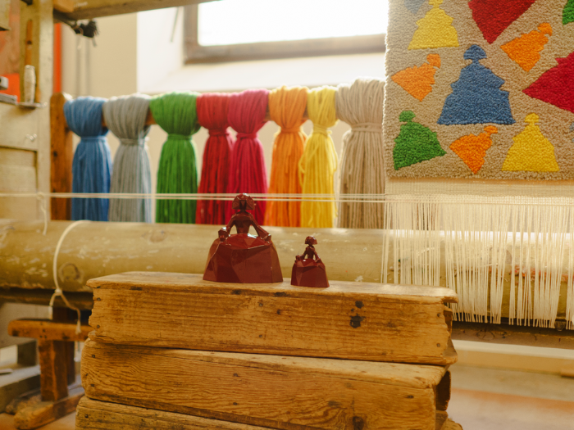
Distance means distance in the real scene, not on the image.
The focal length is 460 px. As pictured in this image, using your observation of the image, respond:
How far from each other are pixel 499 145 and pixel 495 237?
0.17 metres

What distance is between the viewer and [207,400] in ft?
2.33

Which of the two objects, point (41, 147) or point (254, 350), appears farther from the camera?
point (41, 147)

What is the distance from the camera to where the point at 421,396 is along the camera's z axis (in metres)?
0.61

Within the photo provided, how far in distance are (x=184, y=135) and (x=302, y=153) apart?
34 cm

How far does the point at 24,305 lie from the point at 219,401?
1.06 metres

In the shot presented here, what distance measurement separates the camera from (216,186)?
3.94ft

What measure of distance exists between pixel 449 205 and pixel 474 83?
237mm

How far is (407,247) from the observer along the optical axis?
0.88 metres

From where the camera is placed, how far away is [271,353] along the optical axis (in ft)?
2.32

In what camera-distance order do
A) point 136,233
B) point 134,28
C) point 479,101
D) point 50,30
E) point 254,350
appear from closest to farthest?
point 254,350 → point 479,101 → point 136,233 → point 50,30 → point 134,28

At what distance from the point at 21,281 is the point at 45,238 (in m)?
0.12

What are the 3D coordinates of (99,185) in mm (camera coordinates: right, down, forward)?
(-537, -85, 1306)

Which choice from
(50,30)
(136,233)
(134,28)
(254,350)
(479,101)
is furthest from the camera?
(134,28)

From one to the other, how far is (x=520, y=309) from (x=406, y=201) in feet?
0.92

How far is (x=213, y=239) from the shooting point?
3.34ft

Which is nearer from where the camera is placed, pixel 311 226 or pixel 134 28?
pixel 311 226

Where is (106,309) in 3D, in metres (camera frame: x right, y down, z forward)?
(-0.31, 0.16, 0.77)

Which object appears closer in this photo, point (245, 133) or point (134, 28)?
point (245, 133)

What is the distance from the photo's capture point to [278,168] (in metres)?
1.17

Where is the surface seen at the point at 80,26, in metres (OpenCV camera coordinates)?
(-0.64, -0.58, 1.41)

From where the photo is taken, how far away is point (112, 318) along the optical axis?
2.53 ft

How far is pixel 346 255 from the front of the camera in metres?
0.93
